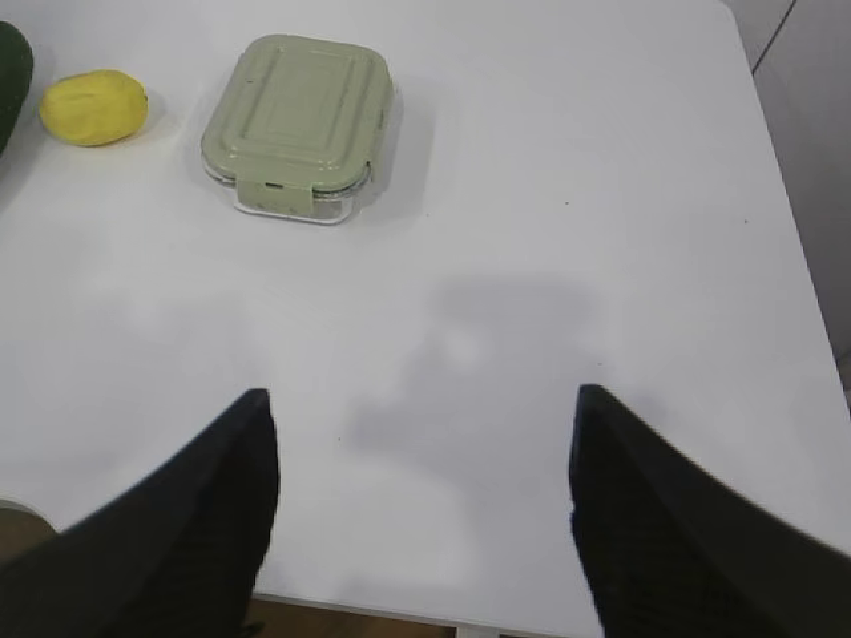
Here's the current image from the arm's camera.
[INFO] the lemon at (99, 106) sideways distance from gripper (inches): left: 8.2
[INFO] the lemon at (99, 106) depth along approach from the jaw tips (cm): 35.4
